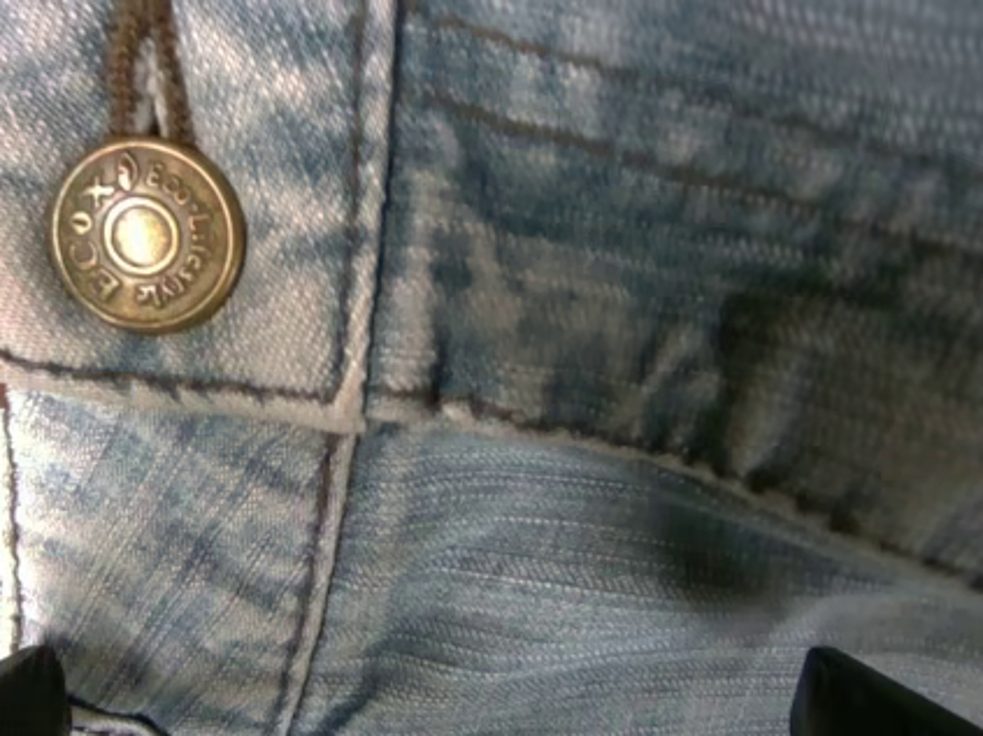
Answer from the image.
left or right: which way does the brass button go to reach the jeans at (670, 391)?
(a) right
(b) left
a

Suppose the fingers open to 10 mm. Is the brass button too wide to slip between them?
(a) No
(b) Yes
b

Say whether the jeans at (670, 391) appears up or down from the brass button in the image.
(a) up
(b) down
b

